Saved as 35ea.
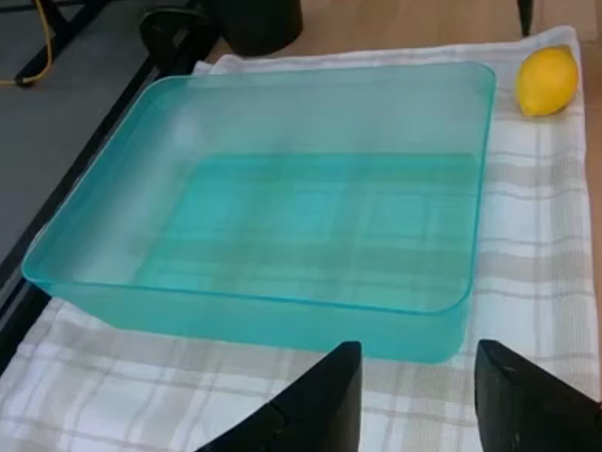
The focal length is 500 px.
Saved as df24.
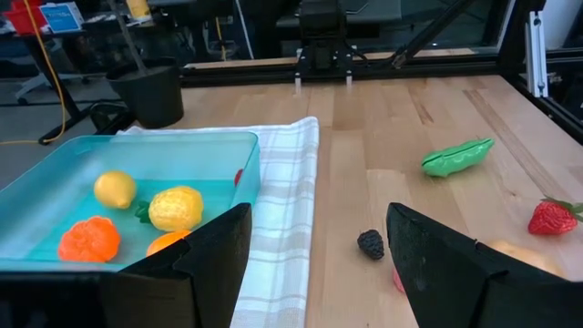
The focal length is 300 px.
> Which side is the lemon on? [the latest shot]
left
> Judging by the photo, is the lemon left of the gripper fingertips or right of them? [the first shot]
right
